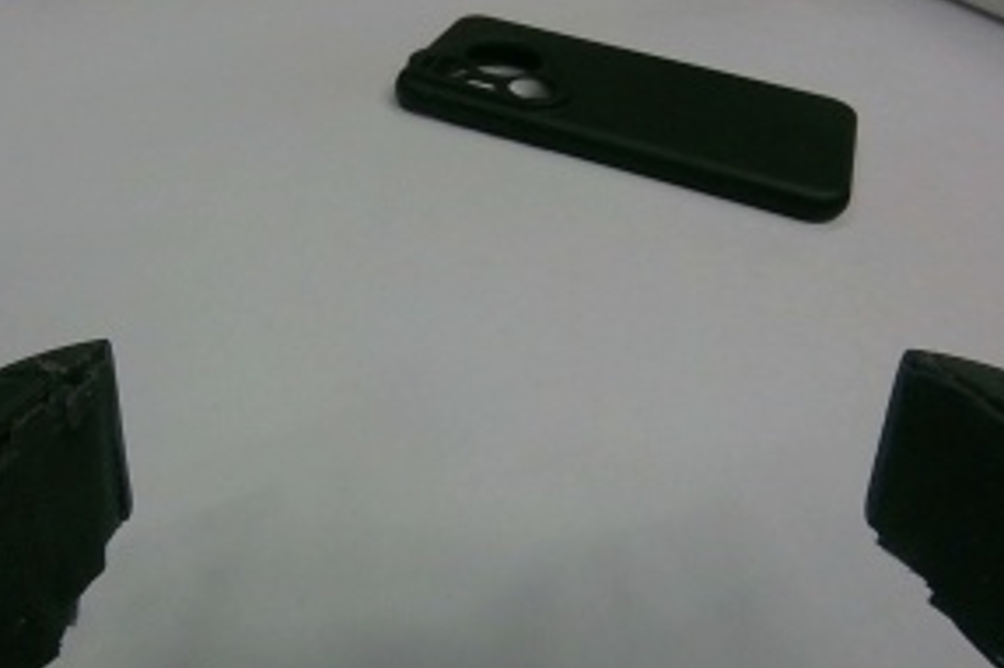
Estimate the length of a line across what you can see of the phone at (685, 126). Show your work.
Actual size ≈ 16.3 cm
Edges: (410, 57), (851, 168)
Size in the image = √((851 - 410)² + (168 - 57)²) = 455 px
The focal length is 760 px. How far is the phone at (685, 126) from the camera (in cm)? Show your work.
Distance from the camera = focal length · actual size / size in the image = 760 · 16.3 / 455 = 27.2 cm
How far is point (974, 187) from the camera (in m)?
0.27
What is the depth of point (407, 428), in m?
0.18
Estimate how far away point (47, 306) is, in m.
0.20
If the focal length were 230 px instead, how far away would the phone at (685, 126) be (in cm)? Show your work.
Distance from the camera = focal length · actual size / size in the image = 230 · 16.3 / 455 = 8.2 cm
